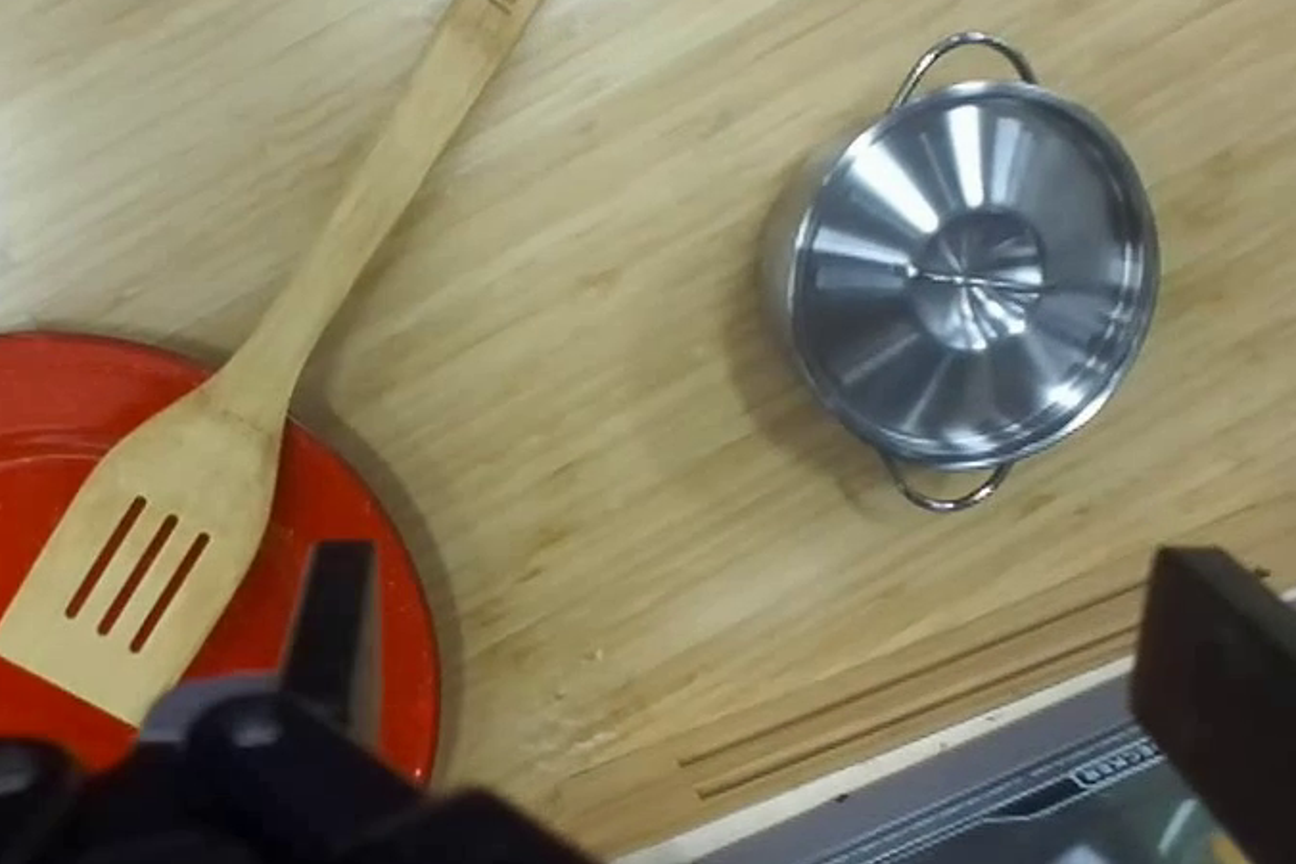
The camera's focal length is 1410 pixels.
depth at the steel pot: 0.432m.
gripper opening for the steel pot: 0.120m.
